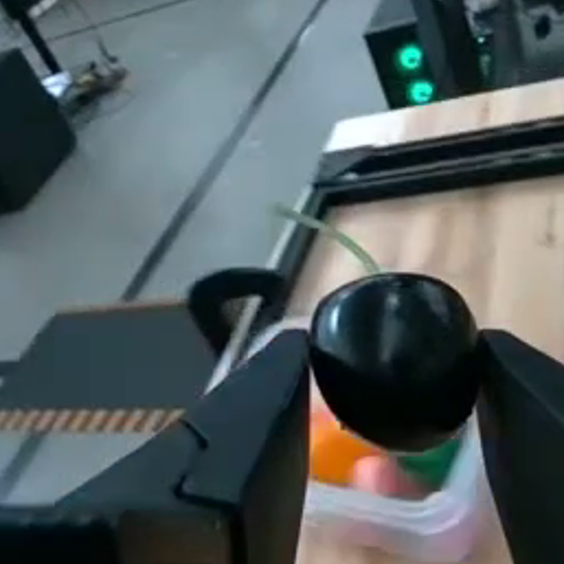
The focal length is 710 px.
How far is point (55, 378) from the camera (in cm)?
219.0
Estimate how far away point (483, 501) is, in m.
0.42
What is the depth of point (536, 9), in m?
2.69
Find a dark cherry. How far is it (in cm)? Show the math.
Position in the image: (396, 369)
Edges: (395, 273), (395, 448)
Size in the image = 448 - 273 = 175 px
Actual size ≈ 2.4 cm
Distance = focal length * actual size / size in the image = 710 * 2.4 / 175 = 9.7 cm
